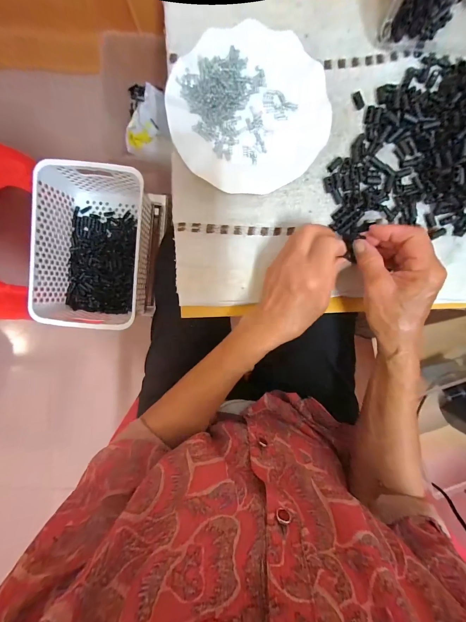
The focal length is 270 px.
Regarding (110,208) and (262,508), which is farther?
(110,208)

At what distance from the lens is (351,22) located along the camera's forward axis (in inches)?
12.82

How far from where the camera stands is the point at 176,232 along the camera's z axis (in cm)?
34.4

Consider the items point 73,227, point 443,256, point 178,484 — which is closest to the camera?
point 178,484

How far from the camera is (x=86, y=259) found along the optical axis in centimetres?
61.1

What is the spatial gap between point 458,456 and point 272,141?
850mm

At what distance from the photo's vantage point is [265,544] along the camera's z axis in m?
0.199

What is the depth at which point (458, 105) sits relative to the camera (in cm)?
31.6

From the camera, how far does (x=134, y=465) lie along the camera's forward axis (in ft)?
0.896

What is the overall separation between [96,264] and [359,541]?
2.103 feet

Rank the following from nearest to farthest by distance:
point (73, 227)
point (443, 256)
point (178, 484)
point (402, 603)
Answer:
point (402, 603) → point (178, 484) → point (443, 256) → point (73, 227)

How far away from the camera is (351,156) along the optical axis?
33.5 centimetres

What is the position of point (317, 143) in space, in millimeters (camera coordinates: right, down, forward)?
(100, -199, 319)

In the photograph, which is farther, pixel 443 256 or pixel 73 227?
pixel 73 227

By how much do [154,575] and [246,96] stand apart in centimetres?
46.2

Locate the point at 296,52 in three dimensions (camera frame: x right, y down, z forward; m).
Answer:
(0.074, -0.299, 0.311)

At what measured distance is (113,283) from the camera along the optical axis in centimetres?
62.3

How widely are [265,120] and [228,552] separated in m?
0.437

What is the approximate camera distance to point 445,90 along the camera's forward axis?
323 mm

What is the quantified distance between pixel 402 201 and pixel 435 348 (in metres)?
0.534

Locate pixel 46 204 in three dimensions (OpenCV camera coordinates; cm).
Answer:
(-37.3, -21.2, 53.6)

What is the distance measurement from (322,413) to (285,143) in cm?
36.9

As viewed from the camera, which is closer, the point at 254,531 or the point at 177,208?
the point at 254,531
